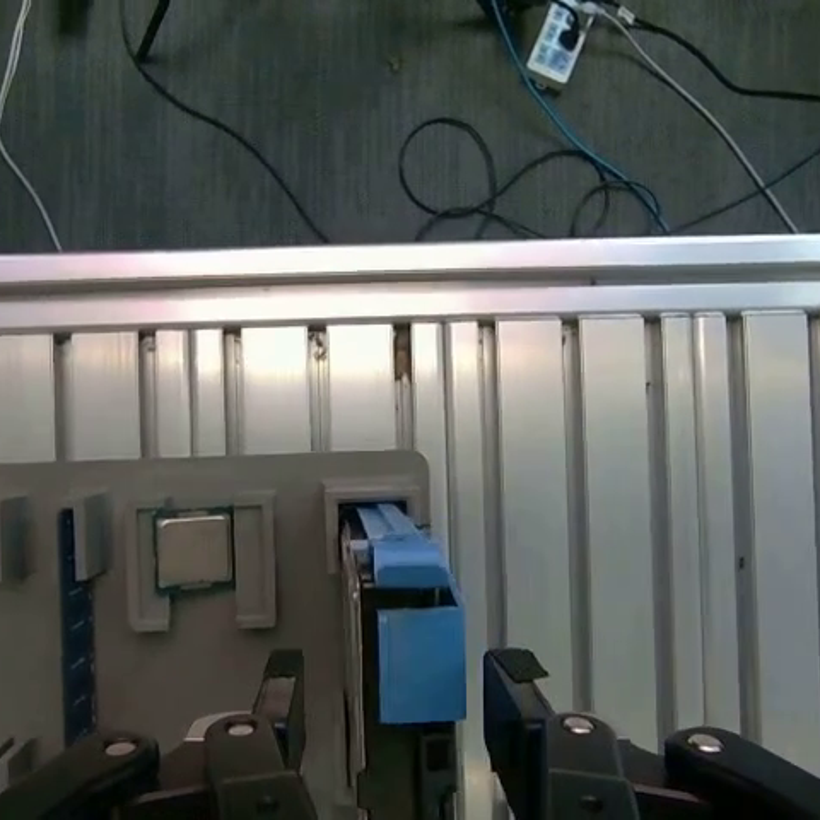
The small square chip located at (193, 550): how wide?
3.2 centimetres
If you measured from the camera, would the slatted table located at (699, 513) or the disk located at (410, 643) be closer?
the disk
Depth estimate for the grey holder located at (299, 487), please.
30.8 centimetres
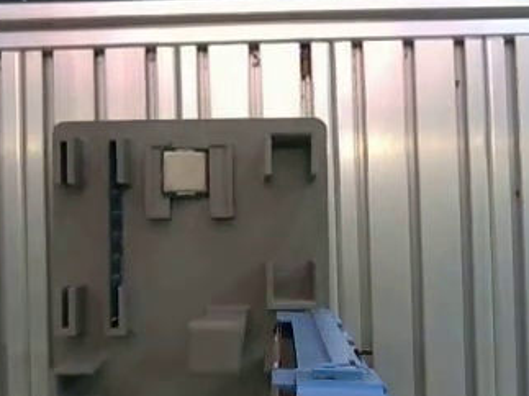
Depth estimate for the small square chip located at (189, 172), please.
48.3 centimetres
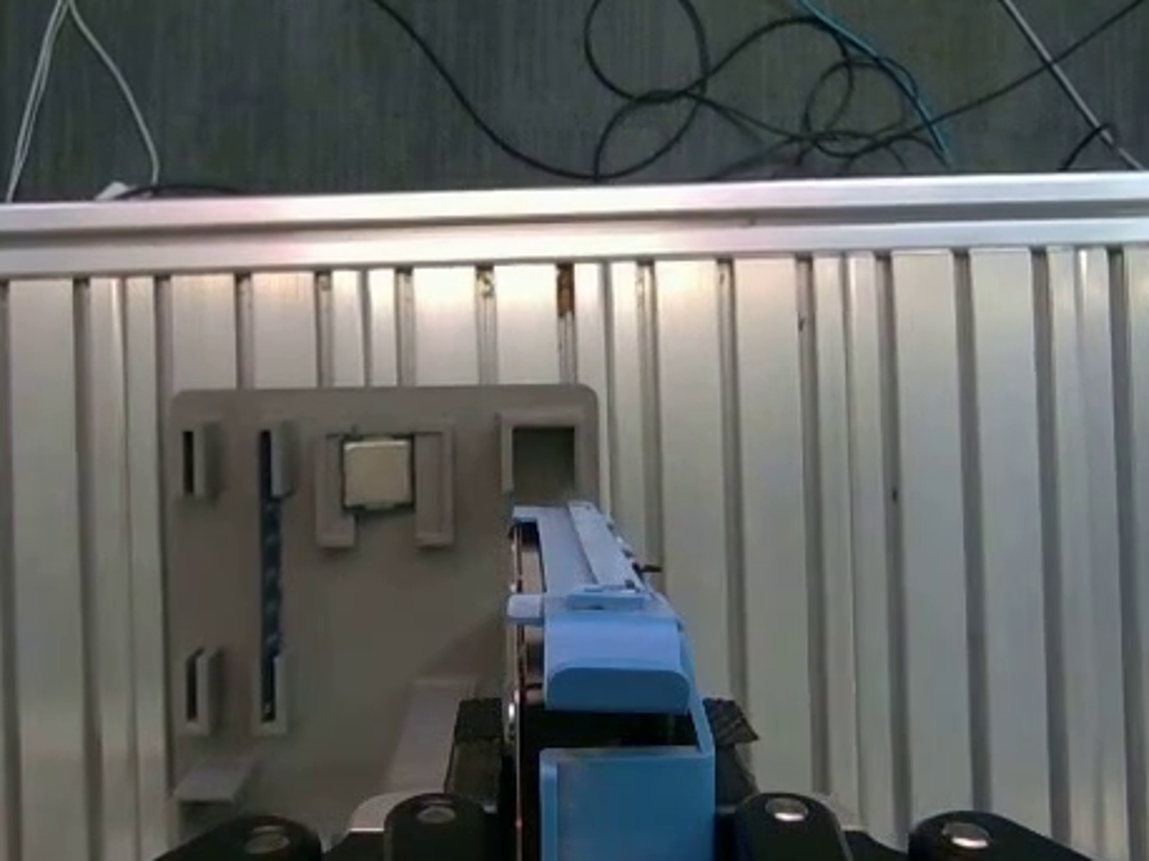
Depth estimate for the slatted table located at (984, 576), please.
49.6 centimetres
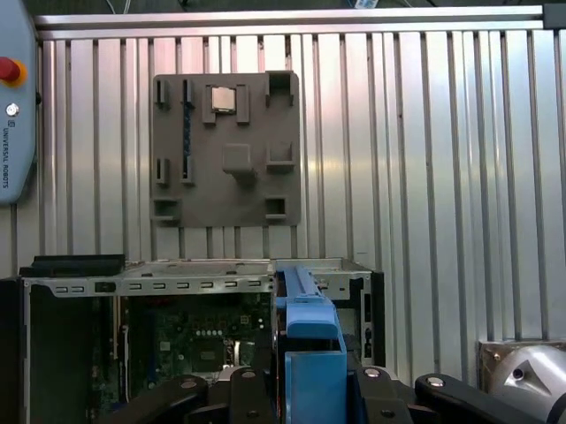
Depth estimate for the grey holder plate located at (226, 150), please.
35.6 centimetres
